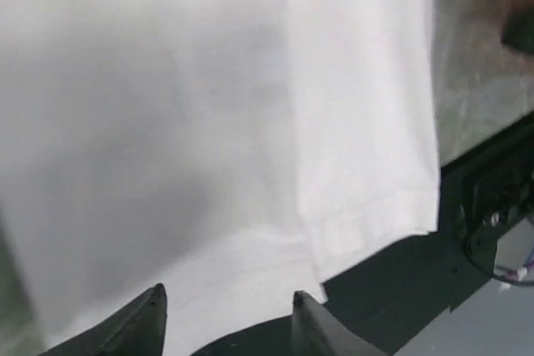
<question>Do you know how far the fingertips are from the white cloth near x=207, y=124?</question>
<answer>83mm</answer>
